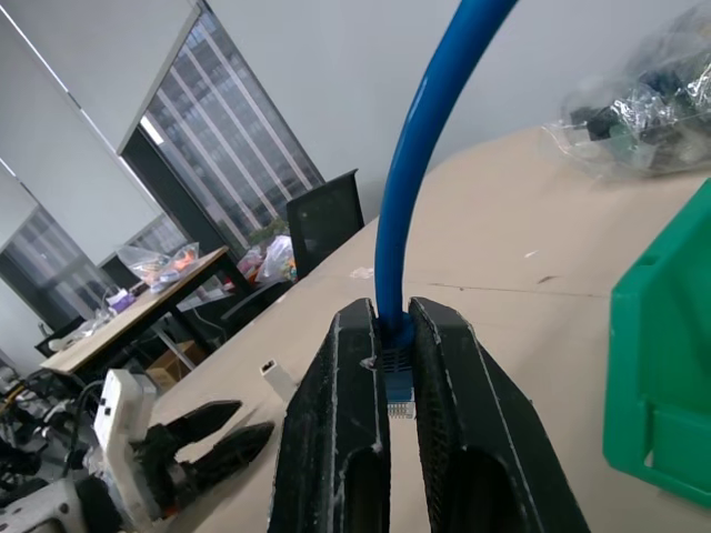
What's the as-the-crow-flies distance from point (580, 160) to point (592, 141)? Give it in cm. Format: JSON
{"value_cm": 2}
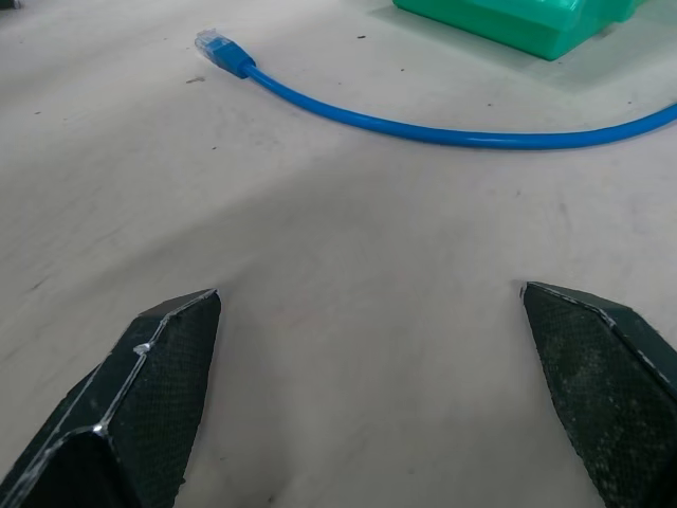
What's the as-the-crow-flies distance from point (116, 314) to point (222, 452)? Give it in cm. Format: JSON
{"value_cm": 5}
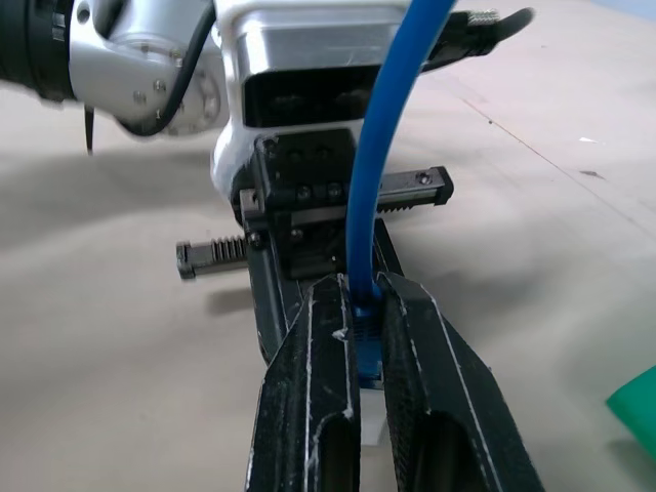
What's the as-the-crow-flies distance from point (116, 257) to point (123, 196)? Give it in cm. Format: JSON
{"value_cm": 4}
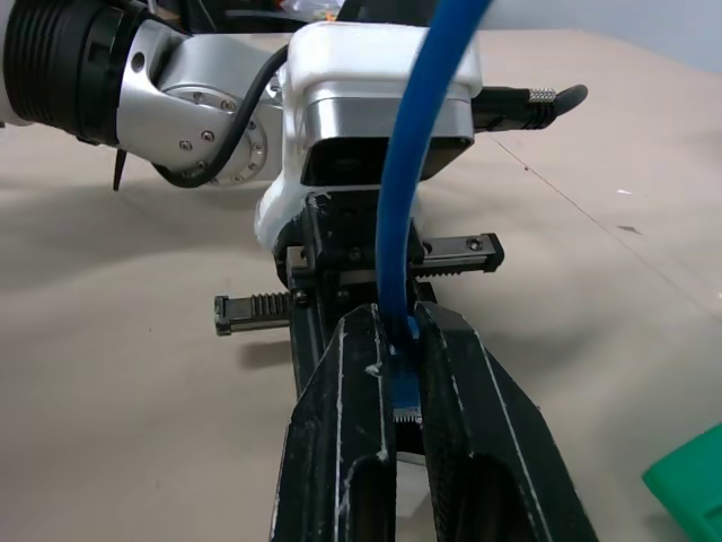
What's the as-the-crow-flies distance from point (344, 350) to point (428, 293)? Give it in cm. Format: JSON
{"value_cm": 9}
